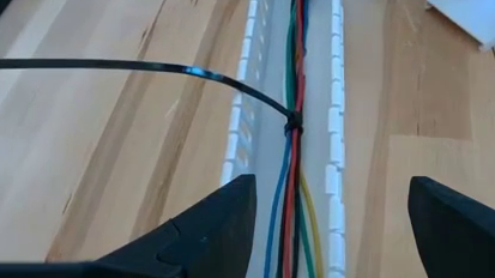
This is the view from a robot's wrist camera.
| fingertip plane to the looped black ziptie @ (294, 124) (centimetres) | 11.7 |
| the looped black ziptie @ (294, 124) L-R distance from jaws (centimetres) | 1.4 left |
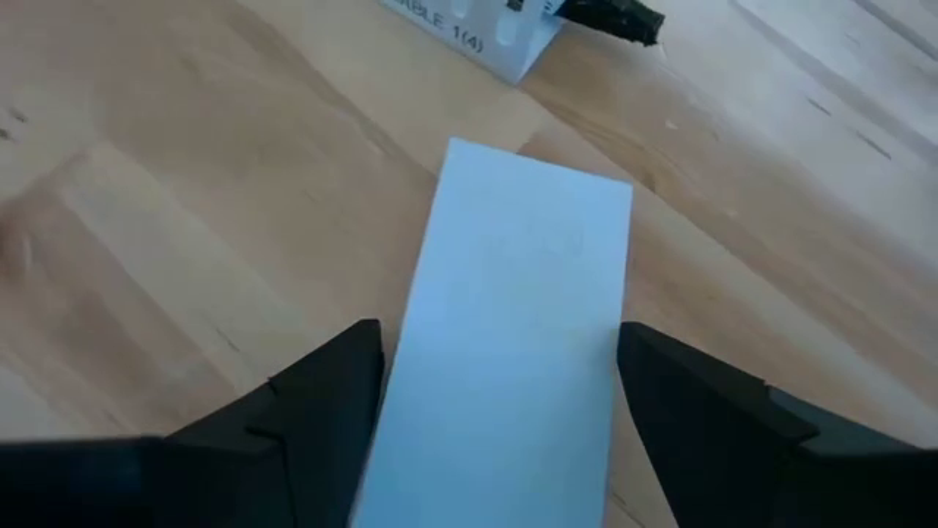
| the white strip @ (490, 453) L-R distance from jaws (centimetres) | 0.5 left |
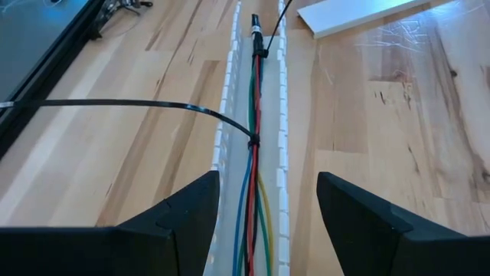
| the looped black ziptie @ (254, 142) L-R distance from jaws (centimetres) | 0.4 left |
